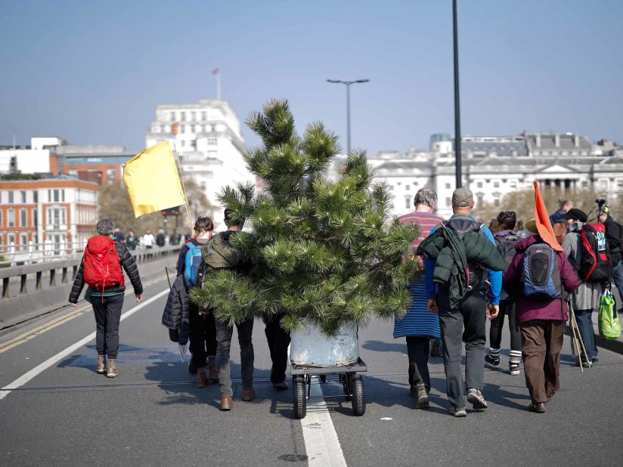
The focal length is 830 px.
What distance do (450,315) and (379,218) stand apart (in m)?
1.07

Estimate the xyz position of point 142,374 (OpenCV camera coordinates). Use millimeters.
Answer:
(-2025, 1689, 9931)

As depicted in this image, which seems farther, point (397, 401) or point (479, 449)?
point (397, 401)

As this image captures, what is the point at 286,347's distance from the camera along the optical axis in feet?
28.9

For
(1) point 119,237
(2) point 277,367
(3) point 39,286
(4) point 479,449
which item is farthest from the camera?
(1) point 119,237

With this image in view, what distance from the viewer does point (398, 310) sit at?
286 inches

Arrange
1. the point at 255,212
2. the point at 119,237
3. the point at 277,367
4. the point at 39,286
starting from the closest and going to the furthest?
the point at 255,212 < the point at 277,367 < the point at 39,286 < the point at 119,237

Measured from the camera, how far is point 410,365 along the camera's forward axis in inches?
308

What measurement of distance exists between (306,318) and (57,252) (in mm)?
27559

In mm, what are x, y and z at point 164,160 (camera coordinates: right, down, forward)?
(-1808, -897, 10191)

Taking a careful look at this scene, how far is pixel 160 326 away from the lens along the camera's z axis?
1517 centimetres

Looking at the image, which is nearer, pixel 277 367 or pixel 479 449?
pixel 479 449

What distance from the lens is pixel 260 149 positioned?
7550mm

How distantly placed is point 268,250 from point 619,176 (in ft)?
154

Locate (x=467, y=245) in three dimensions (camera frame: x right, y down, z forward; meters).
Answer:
(1.34, 0.10, 7.16)

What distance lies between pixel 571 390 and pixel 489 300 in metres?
1.70

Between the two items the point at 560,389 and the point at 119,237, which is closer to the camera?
the point at 560,389

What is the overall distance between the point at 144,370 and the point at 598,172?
7252 centimetres

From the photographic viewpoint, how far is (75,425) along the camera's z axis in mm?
7204

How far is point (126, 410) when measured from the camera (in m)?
7.84

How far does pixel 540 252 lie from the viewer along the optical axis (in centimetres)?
752

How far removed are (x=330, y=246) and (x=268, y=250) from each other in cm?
60

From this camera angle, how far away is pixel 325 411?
7.68 metres
